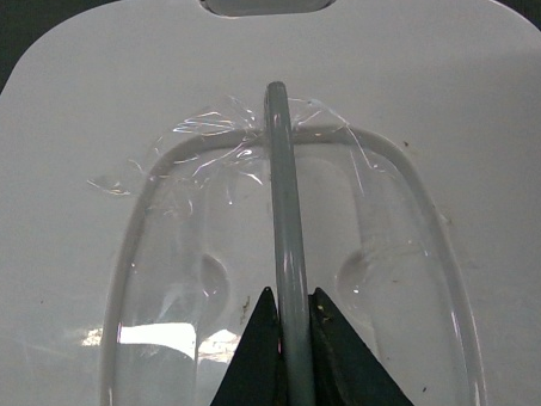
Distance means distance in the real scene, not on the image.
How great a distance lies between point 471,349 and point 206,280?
7.0cm

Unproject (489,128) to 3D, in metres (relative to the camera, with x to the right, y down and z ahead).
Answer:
(0.075, -0.026, 0.168)

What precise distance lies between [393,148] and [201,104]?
0.231 feet

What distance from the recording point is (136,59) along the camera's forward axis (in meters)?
0.200

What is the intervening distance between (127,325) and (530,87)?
0.543 feet

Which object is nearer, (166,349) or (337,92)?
(166,349)

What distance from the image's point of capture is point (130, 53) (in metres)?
0.203

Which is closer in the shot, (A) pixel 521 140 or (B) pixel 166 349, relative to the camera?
(B) pixel 166 349

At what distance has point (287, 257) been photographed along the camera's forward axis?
0.096 meters

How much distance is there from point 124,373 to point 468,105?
14.3 centimetres

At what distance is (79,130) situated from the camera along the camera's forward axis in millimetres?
179

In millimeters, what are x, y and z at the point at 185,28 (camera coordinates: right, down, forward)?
(-37, -76, 206)

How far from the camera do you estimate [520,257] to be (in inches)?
5.30

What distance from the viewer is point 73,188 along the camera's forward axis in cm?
15.8

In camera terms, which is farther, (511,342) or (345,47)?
(345,47)

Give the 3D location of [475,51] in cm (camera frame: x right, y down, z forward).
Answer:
(8.1, -6.0, 19.3)

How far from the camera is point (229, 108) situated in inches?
6.83

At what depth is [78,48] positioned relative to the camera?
213mm

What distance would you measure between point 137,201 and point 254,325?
0.080 m

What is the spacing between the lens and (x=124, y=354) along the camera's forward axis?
0.125 meters

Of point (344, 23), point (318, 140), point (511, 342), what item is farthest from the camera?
point (344, 23)

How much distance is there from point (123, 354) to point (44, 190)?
6.9cm

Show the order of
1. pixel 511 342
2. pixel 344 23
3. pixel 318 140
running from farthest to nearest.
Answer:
pixel 344 23 → pixel 318 140 → pixel 511 342
